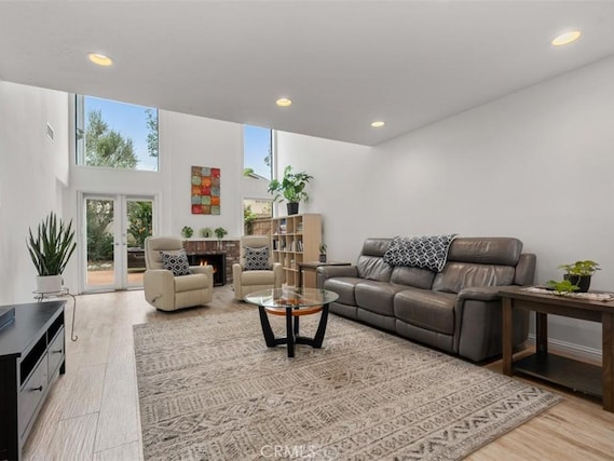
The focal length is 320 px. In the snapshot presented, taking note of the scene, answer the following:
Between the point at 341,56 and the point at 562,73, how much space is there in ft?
6.68

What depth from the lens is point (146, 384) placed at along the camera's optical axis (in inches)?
83.9

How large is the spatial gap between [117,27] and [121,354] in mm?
2509

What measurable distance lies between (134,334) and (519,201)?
13.4 ft

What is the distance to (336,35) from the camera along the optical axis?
212cm

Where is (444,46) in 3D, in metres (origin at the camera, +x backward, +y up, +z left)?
(-2.32, 1.31, -0.97)

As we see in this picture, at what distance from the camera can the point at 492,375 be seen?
236 cm

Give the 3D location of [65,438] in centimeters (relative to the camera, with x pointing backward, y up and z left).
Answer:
(-156, -106, 123)

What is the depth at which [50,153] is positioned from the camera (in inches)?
159

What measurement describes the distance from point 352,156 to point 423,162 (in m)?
1.44

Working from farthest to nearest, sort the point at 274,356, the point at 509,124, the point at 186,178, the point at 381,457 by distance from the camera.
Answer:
the point at 186,178, the point at 509,124, the point at 274,356, the point at 381,457

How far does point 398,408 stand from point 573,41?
2789mm

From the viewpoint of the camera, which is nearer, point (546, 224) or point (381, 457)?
point (381, 457)

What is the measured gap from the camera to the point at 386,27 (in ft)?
6.77

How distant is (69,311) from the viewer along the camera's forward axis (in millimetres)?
4293

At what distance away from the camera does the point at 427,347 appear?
115 inches

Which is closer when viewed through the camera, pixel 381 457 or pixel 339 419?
pixel 381 457

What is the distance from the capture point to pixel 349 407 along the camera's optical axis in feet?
6.16

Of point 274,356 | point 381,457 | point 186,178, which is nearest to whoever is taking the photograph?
point 381,457

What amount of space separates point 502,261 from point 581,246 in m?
0.57

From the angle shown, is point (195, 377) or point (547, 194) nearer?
point (195, 377)

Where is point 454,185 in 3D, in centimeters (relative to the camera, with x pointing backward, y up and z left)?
(-377, 53, -171)

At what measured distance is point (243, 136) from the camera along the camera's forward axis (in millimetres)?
7208
